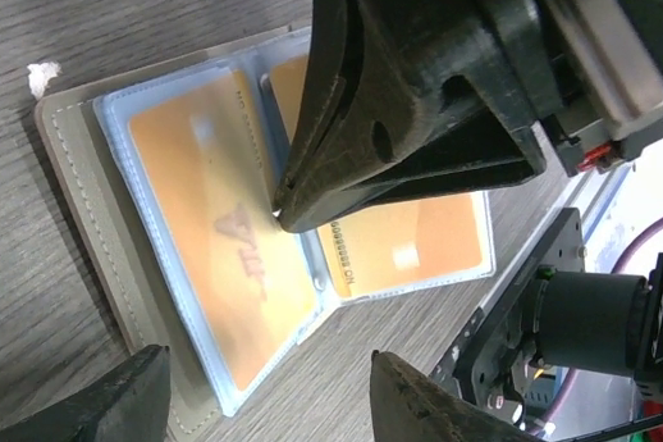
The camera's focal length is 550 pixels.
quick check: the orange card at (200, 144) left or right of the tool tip The answer is left.
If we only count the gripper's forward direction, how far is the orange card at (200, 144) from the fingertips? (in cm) Something like 4.9 cm.
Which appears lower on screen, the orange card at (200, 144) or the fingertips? The fingertips are lower in the image.
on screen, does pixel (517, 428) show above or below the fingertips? Pixel (517, 428) appears below the fingertips in the image.
